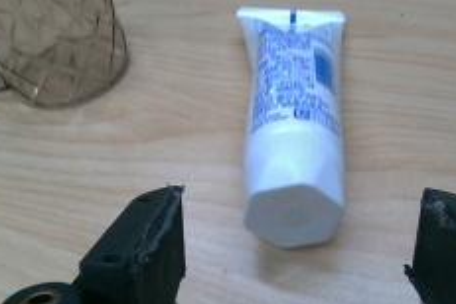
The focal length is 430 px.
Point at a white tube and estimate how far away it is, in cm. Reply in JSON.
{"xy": [293, 131], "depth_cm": 15.3}
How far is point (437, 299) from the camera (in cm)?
8.9
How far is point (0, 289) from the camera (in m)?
0.174
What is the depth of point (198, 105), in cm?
22.6
